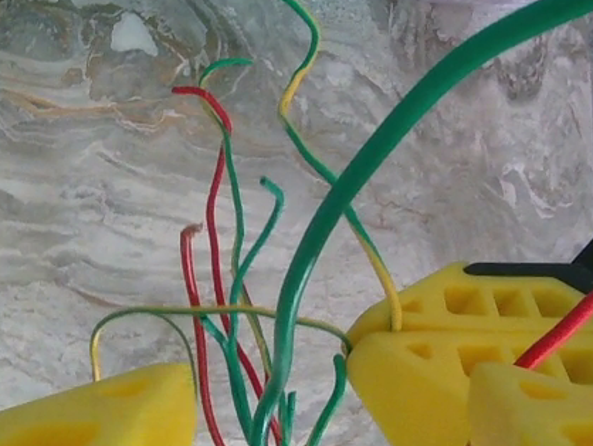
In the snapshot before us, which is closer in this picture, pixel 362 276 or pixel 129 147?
pixel 129 147

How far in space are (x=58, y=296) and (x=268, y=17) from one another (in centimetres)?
17.2

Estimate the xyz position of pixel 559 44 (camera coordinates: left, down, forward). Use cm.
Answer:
(-27.8, -18.8, 56.3)

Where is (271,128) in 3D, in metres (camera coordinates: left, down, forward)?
(0.013, -0.050, 0.295)

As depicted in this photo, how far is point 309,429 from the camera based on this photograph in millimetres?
320

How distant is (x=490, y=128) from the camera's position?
0.461 m

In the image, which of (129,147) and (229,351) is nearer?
(129,147)

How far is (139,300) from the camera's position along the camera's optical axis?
0.247 metres

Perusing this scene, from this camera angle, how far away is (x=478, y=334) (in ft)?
0.444

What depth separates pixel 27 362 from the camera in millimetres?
216

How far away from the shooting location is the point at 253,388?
28.9 centimetres

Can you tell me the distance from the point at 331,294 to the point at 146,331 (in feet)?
0.385

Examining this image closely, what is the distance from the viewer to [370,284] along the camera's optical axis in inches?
13.97

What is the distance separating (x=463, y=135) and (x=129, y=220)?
28.4 centimetres

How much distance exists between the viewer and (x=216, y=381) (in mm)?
276

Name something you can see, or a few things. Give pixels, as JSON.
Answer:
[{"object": "cables", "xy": [233, 311]}]

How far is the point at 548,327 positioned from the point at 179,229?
169mm

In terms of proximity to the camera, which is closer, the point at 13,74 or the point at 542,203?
the point at 13,74
